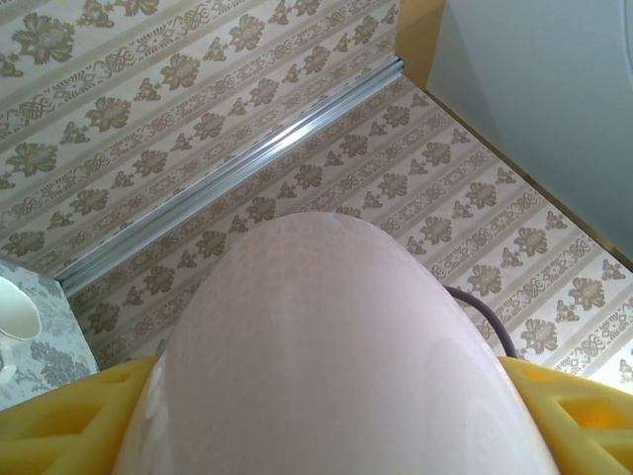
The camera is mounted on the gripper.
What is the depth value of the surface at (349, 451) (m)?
0.051m
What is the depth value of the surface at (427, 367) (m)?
0.061m
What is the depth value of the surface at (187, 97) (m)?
0.694m
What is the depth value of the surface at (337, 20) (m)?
0.779m
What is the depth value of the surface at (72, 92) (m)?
0.562m
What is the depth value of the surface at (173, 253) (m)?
0.854m
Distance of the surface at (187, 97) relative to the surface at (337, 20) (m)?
0.345m
